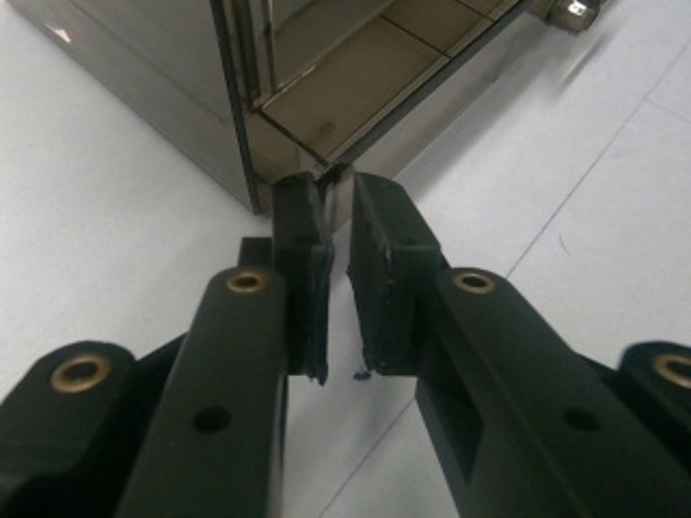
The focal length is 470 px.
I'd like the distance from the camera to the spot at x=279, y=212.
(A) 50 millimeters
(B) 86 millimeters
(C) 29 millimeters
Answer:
(B)
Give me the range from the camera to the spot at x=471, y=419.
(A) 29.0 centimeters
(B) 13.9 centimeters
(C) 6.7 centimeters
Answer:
(C)
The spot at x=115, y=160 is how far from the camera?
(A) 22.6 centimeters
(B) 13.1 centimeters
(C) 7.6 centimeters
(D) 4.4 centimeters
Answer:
(B)
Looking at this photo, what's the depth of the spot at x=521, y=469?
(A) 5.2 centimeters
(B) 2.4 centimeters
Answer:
(A)
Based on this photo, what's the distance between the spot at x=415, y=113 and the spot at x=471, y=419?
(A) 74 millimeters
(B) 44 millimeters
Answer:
(A)
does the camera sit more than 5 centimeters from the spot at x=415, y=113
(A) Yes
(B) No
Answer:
(A)
